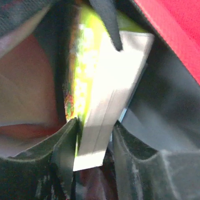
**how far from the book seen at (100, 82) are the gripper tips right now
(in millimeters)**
About 57 mm.

